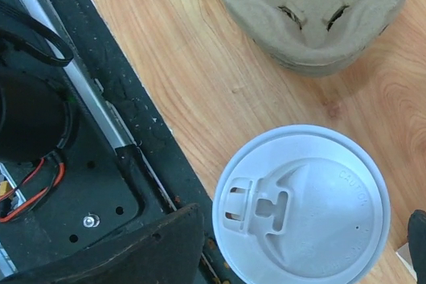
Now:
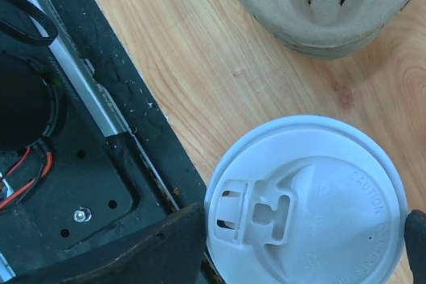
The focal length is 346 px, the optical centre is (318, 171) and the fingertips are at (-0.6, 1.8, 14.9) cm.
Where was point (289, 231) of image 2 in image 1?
[287, 222]
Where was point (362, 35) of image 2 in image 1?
[347, 55]
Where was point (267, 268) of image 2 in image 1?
[268, 254]
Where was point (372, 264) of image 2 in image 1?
[359, 250]
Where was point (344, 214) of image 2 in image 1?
[335, 207]
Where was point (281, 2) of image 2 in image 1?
[278, 28]
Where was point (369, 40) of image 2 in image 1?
[353, 60]
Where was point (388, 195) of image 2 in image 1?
[371, 190]
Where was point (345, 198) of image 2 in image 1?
[335, 193]
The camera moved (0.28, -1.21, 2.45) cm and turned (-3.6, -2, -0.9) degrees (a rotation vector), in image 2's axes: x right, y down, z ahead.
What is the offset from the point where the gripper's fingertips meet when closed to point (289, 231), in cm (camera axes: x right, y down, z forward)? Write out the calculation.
Same point in image 1: (287, 222)
Lens distortion: small
Without the rotation = (287, 222) rotated by (3.6, 2, 0.9) degrees = (299, 199)
Disparity in y = 199 - 231 = -32 px
Pixels from centre = 199 - 171 = 28 px
Depth = (focal length * move down - pixels from centre * move ahead) / disparity = (346 * (-1.21) - 28 * 2.45) / (-32) = (-418.66 - 68.6) / (-32) = -487.26 / (-32) = 15.2 cm
Right of the camera = (x - centre x) * depth / focal length = (289 - 318) * 15.2 / 346 = -1.3 cm
Down from the camera = (y - centre y) * depth / focal length = (231 - 171) * 15.2 / 346 = 2.6 cm
Offset = (right, down, depth) - fingertips = (-1.3, 2.6, 15.2) - (-0.6, 1.8, 14.9) = (-0.7, 0.8, 0.3) cm
If I closed now, would that point be between the fingertips? yes
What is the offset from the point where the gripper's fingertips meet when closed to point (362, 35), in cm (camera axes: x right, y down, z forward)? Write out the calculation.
Same point in image 1: (347, 55)
Lens distortion: small
Without the rotation = (347, 55) rotated by (3.6, 2, 0.9) degrees = (362, 30)
Disparity in y = 30 - 35 = -5 px, too small to triangulate
Depth: about 16.4 cm
Right of the camera = (x - centre x) * depth / focal length = (362 - 318) * 16.4 / 346 = 2.1 cm
Down from the camera = (y - centre y) * depth / focal length = (35 - 171) * 16.4 / 346 = -6.4 cm
Offset = (right, down, depth) - fingertips = (2.1, -6.4, 16.4) - (-0.6, 1.8, 14.9) = (2.7, -8.2, 1.5) cm
If I closed now, would that point be between the fingertips? no
